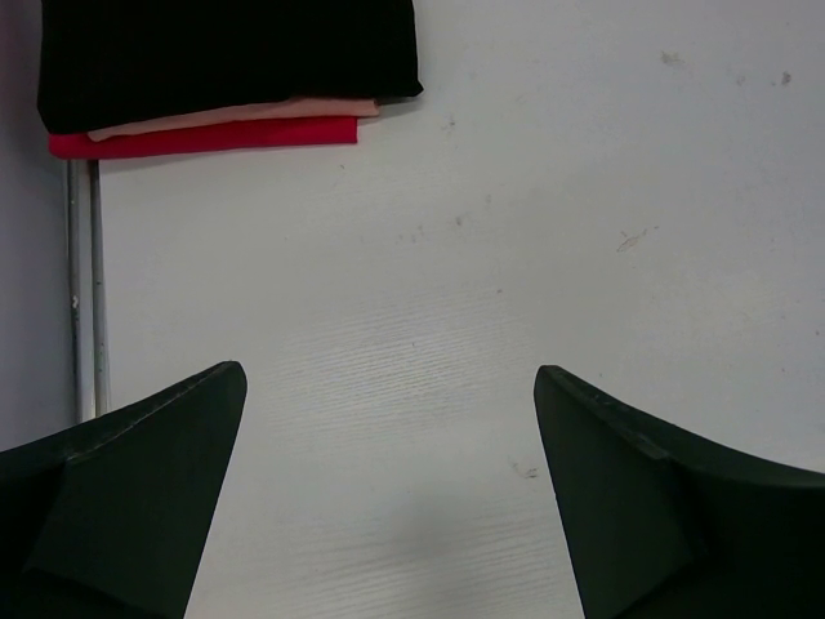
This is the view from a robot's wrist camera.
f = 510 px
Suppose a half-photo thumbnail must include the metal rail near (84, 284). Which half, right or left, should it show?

Left.

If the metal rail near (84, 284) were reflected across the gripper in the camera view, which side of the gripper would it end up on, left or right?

Right.

